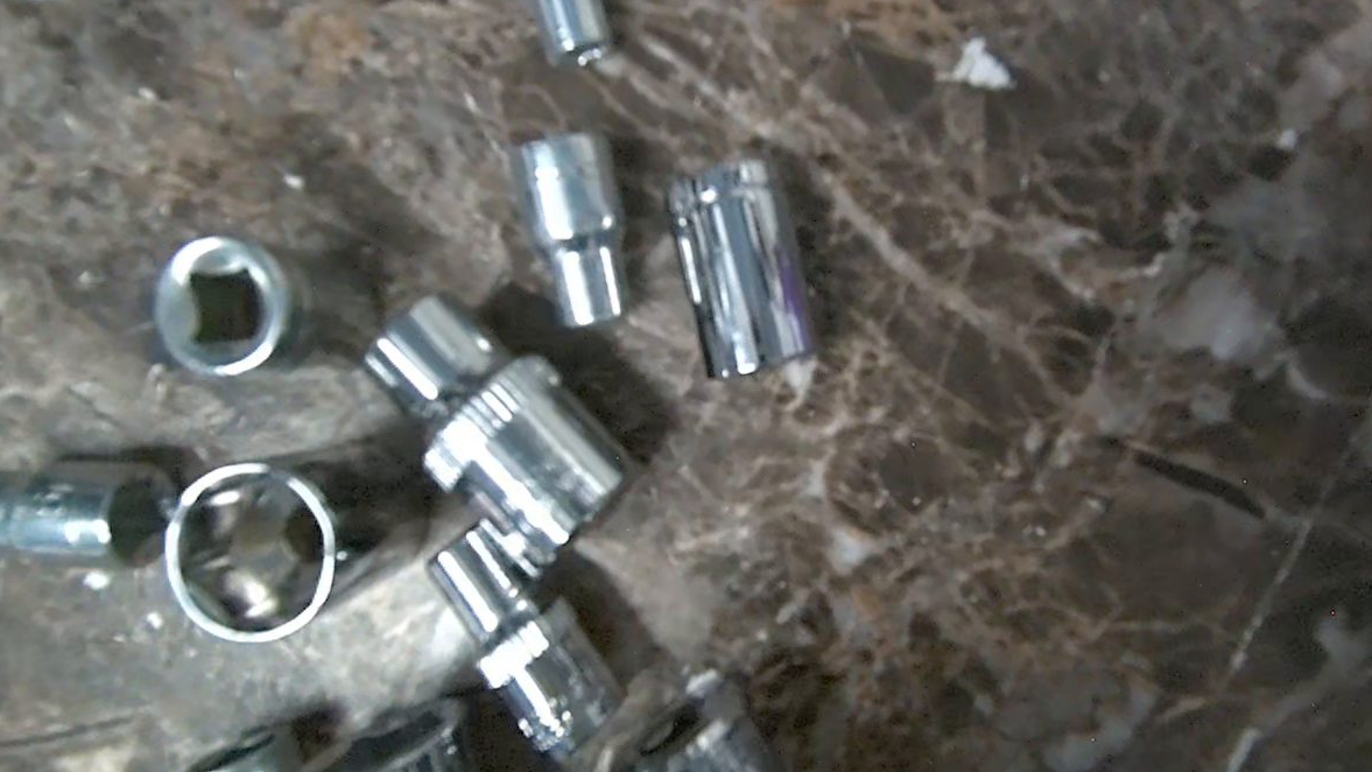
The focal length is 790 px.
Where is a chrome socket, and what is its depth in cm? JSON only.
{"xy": [751, 247], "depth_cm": 8.3}
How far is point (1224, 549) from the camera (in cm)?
9.5
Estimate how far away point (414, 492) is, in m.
0.094
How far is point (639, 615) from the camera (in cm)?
9.6
